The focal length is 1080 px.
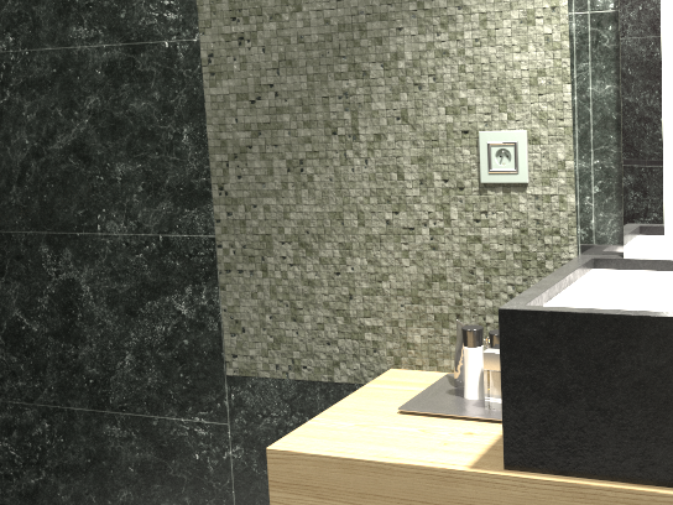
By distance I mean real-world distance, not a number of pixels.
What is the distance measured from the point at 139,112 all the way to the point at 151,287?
513mm

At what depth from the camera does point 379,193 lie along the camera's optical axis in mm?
2824

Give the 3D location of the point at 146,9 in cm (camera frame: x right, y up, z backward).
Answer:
(-53, 68, -307)

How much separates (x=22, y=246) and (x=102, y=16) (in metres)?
0.77

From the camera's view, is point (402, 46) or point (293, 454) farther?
point (402, 46)

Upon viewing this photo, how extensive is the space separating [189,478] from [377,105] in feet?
4.18

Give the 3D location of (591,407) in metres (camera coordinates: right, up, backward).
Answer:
(0.48, -0.29, -2.01)

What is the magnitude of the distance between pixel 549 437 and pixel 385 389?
71 centimetres

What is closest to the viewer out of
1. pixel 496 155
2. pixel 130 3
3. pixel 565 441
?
pixel 565 441

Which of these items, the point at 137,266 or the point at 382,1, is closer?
the point at 382,1

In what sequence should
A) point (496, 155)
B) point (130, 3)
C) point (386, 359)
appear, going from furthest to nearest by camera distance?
point (130, 3) > point (386, 359) > point (496, 155)

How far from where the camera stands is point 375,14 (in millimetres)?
2741

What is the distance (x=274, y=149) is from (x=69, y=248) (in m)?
0.79

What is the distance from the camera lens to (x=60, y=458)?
3493 millimetres

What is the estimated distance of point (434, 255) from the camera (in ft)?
9.11

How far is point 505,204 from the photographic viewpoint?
2669 mm

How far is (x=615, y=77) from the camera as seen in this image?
249 centimetres

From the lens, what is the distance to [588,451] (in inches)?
79.8

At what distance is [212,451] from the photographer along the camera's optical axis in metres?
3.22

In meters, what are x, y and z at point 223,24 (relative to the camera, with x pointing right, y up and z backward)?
(-0.31, 0.62, -2.95)

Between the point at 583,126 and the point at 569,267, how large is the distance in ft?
1.18

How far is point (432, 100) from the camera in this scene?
2.71 meters
